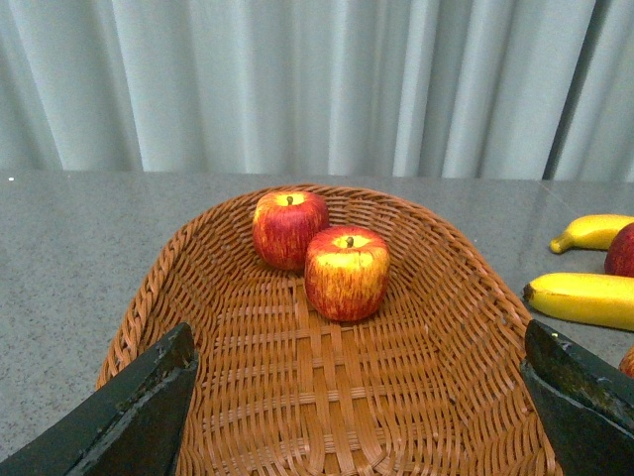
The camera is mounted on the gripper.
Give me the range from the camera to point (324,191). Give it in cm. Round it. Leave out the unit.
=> 40
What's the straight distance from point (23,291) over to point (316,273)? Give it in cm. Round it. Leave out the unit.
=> 28
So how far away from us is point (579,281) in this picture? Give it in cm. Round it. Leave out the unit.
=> 33
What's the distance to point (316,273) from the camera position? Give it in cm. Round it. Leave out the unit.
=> 29
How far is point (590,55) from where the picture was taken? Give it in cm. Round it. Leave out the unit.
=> 55
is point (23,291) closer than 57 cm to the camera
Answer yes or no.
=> yes
